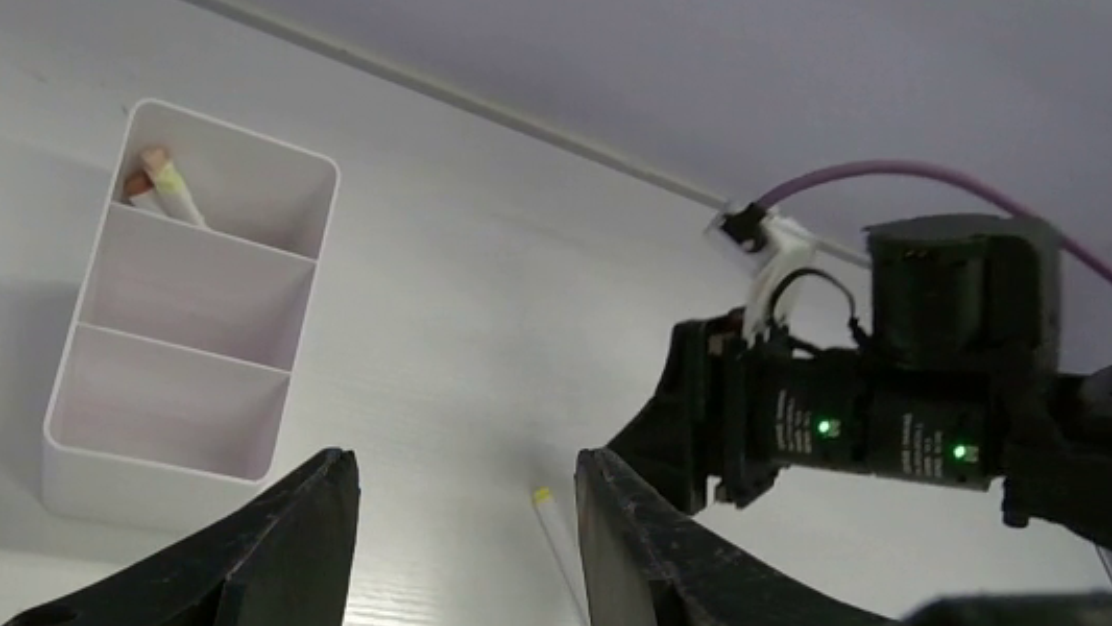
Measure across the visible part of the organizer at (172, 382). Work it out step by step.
Real size: about 19.4 cm
Opposite edges: (138, 525), (237, 128)
Size in pixels = sqrt((237 - 138)^2 + (525 - 128)^2) = 409 px
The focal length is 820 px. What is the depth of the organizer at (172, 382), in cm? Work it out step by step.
Distance from the camera = focal length * real size / size in pixels = 820 * 19.4 / 409 = 38.9 cm
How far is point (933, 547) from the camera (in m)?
0.660
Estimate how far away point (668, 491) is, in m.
0.429
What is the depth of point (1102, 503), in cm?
30.4
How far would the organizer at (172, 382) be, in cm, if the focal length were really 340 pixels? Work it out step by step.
Distance from the camera = focal length * real size / size in pixels = 340 * 19.4 / 409 = 16.1 cm
